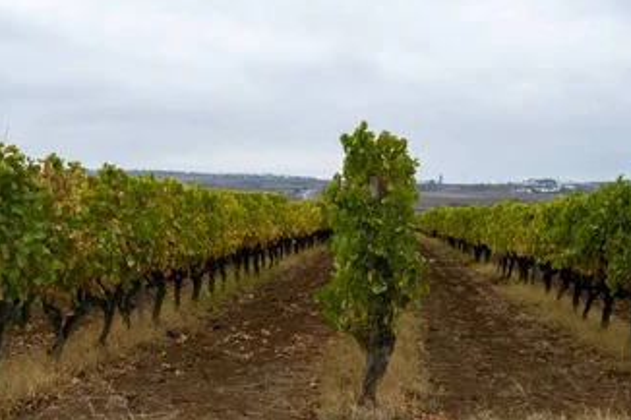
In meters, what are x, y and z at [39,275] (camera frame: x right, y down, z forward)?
(-3.55, 0.85, 9.43)

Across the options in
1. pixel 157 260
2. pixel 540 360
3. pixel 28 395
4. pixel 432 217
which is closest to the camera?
pixel 28 395

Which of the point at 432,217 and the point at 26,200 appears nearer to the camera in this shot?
the point at 26,200

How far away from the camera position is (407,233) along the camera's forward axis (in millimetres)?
8851

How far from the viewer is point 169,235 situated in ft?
49.2

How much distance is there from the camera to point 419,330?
14.9 m

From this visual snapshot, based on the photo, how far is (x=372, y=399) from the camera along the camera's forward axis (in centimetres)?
822

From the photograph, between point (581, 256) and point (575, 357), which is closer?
point (575, 357)

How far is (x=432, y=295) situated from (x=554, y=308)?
4.58 metres

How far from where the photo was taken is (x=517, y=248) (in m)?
24.0

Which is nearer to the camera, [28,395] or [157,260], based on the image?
[28,395]

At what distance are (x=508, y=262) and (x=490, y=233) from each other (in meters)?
1.87

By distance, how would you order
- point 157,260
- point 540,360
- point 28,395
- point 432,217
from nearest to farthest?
point 28,395
point 540,360
point 157,260
point 432,217

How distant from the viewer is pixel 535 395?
932 centimetres

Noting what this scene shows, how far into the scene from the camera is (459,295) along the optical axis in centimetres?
2276

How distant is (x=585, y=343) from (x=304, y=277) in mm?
15655

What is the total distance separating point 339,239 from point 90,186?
5672 mm

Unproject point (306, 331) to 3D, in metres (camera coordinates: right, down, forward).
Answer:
(-0.18, 2.40, 14.56)

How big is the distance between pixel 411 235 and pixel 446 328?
7.25m

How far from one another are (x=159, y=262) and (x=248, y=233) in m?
9.23

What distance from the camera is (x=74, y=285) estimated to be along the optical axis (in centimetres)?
1151

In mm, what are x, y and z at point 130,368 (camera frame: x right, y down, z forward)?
(-2667, 2288, 10633)

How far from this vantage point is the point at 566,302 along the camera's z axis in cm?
1987
